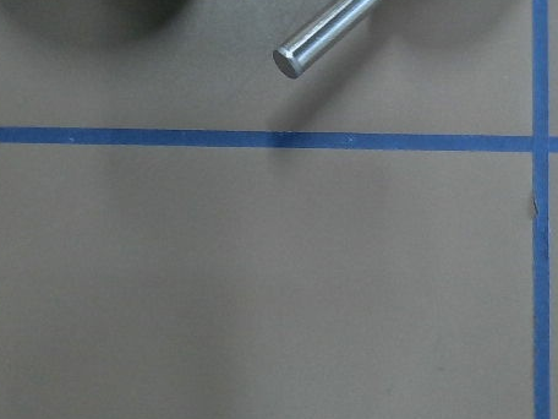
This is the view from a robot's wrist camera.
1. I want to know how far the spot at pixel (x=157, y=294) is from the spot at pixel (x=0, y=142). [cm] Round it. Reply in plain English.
Close to 13 centimetres.
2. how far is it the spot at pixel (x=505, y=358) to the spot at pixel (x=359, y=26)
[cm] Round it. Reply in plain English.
Just about 22 centimetres.
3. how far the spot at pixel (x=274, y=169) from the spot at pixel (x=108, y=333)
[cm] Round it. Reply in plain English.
roughly 14 centimetres
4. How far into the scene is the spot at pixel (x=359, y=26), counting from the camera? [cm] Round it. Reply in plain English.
About 35 centimetres from the camera.
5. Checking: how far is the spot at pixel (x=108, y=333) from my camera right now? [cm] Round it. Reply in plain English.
Roughly 34 centimetres from the viewpoint.
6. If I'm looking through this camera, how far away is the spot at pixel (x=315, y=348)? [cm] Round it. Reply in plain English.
34 centimetres.
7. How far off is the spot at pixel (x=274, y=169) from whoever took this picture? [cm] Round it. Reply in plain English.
Its depth is about 35 centimetres.
